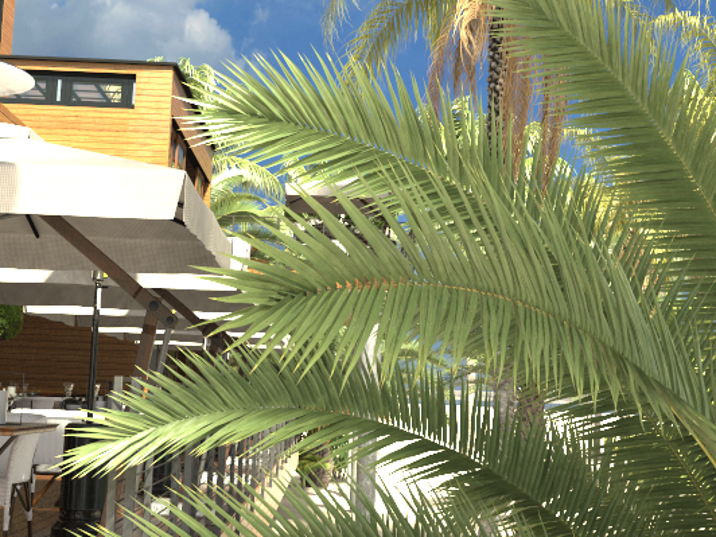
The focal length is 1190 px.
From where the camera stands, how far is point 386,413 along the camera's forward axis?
3865 millimetres

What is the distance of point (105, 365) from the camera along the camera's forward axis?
2193 cm

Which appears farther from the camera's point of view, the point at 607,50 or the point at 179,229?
the point at 179,229

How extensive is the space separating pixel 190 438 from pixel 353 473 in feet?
80.2

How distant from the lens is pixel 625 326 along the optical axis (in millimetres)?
2631

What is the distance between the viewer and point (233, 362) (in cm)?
3926

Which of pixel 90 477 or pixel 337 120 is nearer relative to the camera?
pixel 337 120

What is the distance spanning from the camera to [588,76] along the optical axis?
13.9 ft

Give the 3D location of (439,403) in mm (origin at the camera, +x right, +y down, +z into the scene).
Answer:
(265, 439, 3894)

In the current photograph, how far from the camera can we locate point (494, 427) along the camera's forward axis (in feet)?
12.6

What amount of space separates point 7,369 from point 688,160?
19526 millimetres

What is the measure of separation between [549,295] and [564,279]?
0.06 m

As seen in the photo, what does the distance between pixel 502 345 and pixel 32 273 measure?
664cm

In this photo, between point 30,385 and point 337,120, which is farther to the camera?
point 30,385

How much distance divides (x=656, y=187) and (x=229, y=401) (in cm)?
160

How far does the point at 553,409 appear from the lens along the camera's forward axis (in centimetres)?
428

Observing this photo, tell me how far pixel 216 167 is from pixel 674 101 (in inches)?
1743

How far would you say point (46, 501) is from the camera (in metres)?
9.92

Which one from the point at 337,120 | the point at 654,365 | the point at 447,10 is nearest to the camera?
the point at 654,365

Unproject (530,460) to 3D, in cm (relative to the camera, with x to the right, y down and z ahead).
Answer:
(55, 61, 379)

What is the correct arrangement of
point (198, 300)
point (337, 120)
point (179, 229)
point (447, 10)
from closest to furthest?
point (337, 120) → point (179, 229) → point (198, 300) → point (447, 10)

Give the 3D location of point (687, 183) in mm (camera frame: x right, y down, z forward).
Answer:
(1102, -284, 3997)

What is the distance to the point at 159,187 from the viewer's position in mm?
5018
